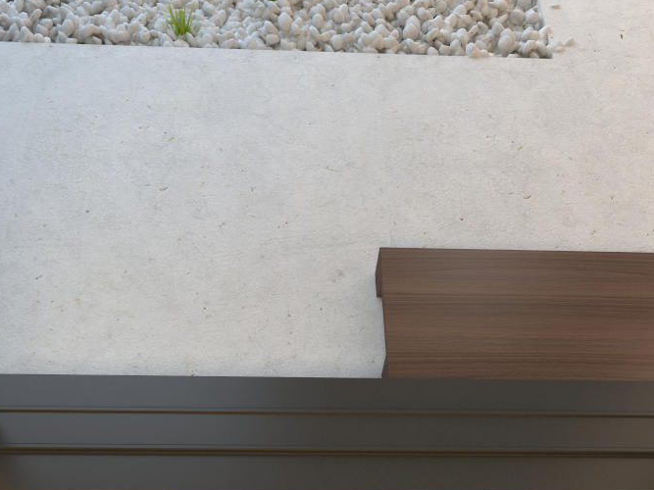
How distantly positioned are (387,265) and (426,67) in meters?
0.80

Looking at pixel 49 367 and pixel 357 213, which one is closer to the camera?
pixel 49 367

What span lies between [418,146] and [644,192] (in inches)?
23.3

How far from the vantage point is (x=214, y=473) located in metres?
1.56

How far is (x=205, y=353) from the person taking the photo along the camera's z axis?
1880 mm

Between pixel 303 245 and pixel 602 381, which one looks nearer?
pixel 602 381

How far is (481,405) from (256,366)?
1.63 feet

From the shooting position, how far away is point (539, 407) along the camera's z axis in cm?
169

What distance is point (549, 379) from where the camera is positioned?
1774 mm

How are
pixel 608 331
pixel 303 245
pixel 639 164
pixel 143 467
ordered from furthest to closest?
pixel 639 164 → pixel 303 245 → pixel 608 331 → pixel 143 467

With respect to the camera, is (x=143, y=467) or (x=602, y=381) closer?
(x=143, y=467)

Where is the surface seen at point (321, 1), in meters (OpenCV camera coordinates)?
(-0.02, -0.72, 2.68)

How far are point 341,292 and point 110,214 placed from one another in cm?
60

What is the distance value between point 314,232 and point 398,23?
864mm

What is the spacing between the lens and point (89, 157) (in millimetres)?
2221

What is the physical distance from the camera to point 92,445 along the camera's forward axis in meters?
1.56

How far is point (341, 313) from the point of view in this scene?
6.46 feet

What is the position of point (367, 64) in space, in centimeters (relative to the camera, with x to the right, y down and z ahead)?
(11, -50, 250)

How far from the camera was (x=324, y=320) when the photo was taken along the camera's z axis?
76.9 inches

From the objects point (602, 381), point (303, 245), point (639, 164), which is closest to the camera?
point (602, 381)

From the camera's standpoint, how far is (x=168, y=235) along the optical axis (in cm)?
208

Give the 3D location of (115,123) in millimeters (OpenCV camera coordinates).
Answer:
(-552, -312, 2299)

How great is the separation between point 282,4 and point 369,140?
582 millimetres
